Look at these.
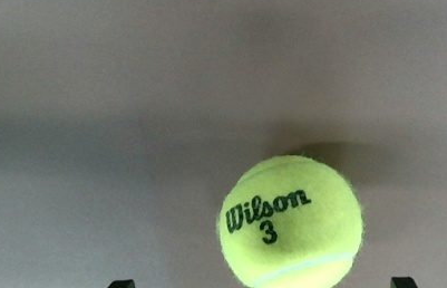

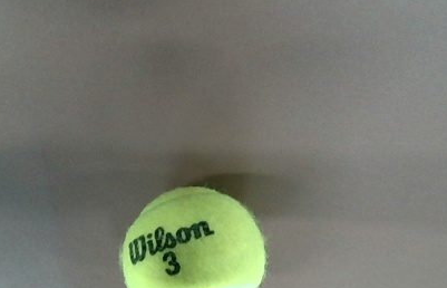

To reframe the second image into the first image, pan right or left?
Left.
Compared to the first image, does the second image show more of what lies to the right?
Yes.
